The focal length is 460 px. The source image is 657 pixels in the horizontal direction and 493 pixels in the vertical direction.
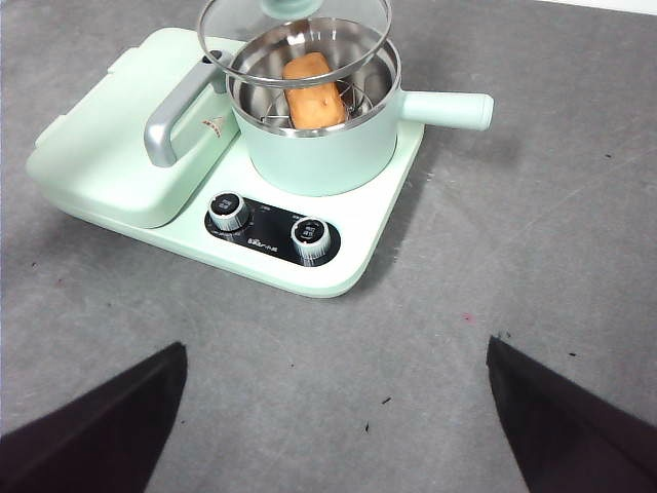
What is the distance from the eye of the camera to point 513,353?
11.0 cm

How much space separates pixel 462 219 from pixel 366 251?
13.4 cm

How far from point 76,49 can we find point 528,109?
25.85 inches

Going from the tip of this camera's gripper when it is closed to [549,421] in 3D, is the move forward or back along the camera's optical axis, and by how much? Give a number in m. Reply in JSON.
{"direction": "back", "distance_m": 0.032}

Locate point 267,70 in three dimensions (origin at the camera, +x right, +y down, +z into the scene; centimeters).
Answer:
(-6.6, -16.7, 44.5)

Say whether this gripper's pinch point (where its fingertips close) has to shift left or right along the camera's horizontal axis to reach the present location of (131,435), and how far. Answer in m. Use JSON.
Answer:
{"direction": "left", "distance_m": 0.043}

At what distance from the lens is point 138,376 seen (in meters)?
0.100

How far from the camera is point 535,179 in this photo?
50.6cm

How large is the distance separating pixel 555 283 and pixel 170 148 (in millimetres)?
379

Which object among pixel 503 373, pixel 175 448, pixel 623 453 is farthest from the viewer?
pixel 175 448

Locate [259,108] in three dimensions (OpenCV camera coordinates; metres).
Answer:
(-0.075, -0.132, 0.449)

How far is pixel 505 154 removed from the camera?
52.9 centimetres

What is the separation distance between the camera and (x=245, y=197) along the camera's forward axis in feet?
1.480

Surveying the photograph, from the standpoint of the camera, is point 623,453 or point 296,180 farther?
point 296,180

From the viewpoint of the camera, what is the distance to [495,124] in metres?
0.556

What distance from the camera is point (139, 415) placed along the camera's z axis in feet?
0.320

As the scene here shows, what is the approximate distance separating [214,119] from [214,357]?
0.233 meters

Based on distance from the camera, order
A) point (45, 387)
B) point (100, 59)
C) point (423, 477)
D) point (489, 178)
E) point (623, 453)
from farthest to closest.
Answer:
point (100, 59) > point (489, 178) > point (45, 387) > point (423, 477) > point (623, 453)

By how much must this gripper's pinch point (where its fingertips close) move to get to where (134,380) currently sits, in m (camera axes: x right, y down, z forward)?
(-0.044, -0.001, -0.025)

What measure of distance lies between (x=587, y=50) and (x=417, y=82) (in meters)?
0.232

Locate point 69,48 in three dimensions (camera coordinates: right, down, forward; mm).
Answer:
(-408, -300, 708)

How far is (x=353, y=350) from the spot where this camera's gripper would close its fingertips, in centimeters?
30.1

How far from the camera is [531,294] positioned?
0.434 meters

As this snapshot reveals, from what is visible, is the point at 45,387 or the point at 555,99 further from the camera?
the point at 555,99

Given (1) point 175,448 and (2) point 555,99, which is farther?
(2) point 555,99

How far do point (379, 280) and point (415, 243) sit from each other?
0.186 ft

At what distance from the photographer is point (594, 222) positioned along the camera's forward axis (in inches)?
18.53
